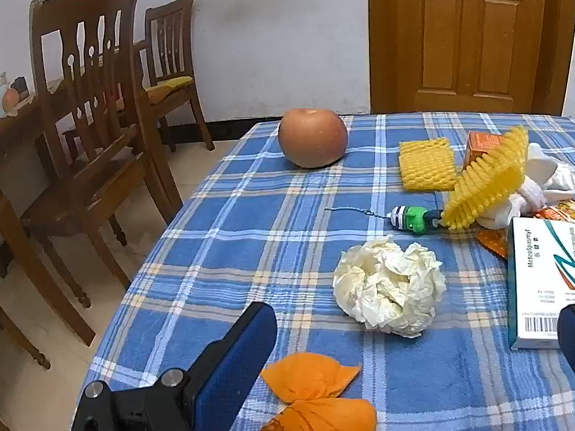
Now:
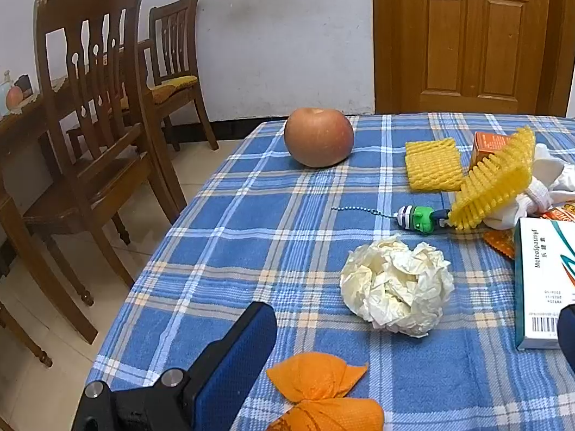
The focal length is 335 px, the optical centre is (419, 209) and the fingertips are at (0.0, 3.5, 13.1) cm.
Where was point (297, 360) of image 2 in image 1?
[290, 361]
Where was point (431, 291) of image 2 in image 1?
[423, 291]
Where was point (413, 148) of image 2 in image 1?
[407, 147]
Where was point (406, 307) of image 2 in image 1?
[398, 307]
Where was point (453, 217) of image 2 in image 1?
[446, 216]
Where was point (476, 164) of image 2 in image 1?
[469, 163]
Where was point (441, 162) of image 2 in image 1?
[434, 162]
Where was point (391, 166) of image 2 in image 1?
[384, 166]
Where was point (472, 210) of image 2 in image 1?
[465, 210]
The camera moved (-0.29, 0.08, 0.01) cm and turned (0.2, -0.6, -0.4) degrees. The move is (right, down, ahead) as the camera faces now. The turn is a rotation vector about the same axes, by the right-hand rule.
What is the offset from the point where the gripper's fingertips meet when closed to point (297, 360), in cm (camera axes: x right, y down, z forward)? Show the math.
In image 1: (290, 361)
Lens distortion: too large to triangulate
Depth by eye ~ 16.1 cm
Right of the camera ~ -6.7 cm
Down from the camera ~ 8.3 cm
From the fingertips = (right, down, depth) - fingertips = (-6.7, 8.3, 16.1) - (0.0, 3.5, 13.1) = (-6.7, 4.8, 3.0) cm
Between the fingers? no
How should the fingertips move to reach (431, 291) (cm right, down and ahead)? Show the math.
In image 1: (423, 291)
Lens distortion: small
With the camera's turn undone = (423, 291) rotated by (-0.2, 0.6, 0.4) degrees = (426, 292)
Disparity in x = 426 - 431 = -5 px, too small to triangulate
Depth by eye ~ 17.2 cm
Right of the camera = (x - centre x) * depth / focal length = (431 - 419) * 17.2 / 335 = 0.6 cm
Down from the camera = (y - centre y) * depth / focal length = (291 - 209) * 17.2 / 335 = 4.2 cm
From the fingertips = (right, down, depth) - fingertips = (0.6, 4.2, 17.2) - (0.0, 3.5, 13.1) = (0.6, 0.7, 4.1) cm
Between the fingers? no
